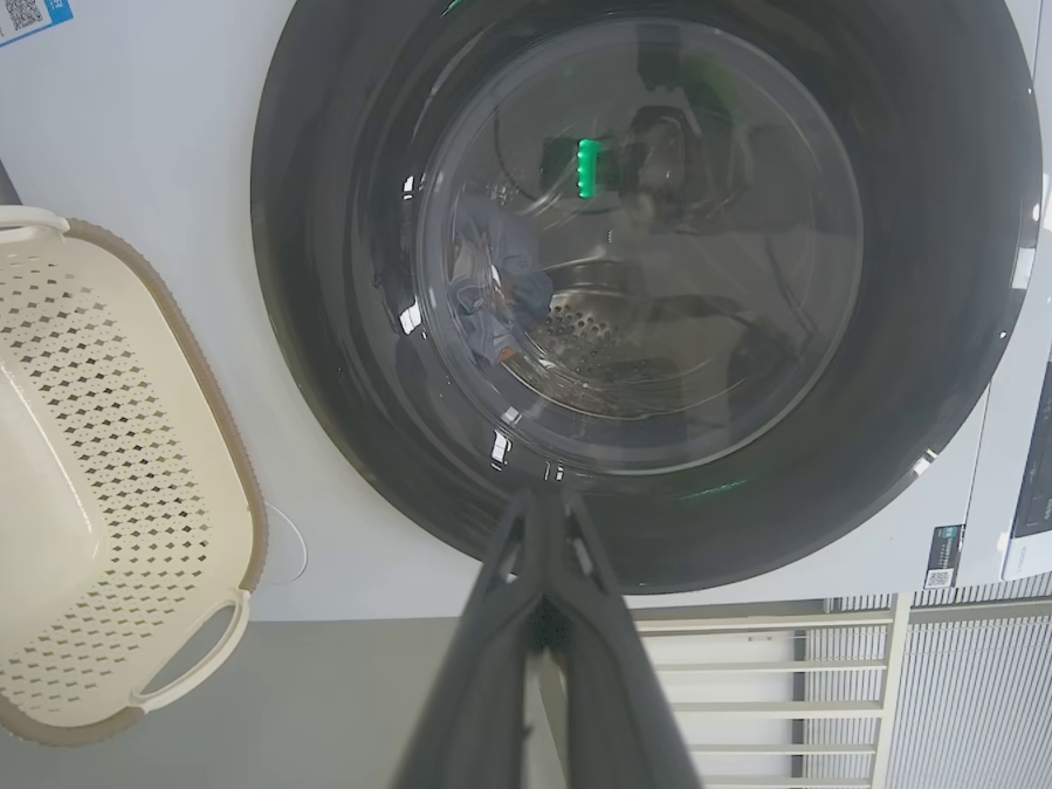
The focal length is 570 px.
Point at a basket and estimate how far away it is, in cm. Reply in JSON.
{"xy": [38, 508], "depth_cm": 41.3}
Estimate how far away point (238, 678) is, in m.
0.57
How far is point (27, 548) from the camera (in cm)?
40.1
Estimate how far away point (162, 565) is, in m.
0.44
